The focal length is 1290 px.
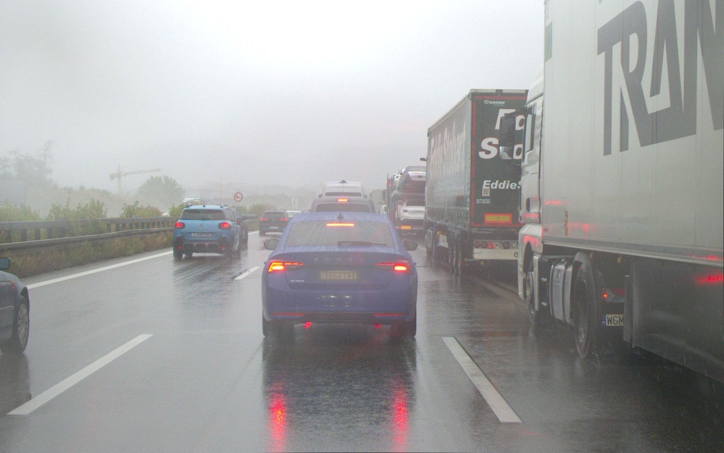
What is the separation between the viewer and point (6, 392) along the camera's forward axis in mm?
9704

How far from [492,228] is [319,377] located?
13060mm

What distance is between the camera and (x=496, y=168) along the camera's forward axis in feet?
86.6

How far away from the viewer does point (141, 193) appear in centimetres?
3693

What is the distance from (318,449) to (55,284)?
12.7 metres

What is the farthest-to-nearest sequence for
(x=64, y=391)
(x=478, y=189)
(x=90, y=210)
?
(x=90, y=210), (x=478, y=189), (x=64, y=391)

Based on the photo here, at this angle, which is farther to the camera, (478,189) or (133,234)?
(133,234)

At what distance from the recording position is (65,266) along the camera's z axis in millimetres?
30764

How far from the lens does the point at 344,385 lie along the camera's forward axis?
13.7m

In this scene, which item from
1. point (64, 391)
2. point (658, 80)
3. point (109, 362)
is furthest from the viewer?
point (109, 362)

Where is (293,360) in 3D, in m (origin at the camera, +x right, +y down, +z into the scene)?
(-0.70, 1.45, 13.69)

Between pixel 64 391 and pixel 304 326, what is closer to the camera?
pixel 64 391

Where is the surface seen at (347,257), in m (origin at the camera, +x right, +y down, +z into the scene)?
(-0.13, 0.38, 13.79)

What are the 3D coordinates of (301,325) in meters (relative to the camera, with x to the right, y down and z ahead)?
(-0.63, 1.11, 13.96)

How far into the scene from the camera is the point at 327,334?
13759 millimetres

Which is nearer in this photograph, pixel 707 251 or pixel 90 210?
pixel 707 251

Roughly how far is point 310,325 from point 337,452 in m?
1.37

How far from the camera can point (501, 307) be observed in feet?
87.2

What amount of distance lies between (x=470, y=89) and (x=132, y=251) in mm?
16109

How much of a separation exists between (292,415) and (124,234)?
2668 cm

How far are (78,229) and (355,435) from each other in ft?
73.0

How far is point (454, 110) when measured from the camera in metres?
26.4

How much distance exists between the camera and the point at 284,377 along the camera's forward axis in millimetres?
13750
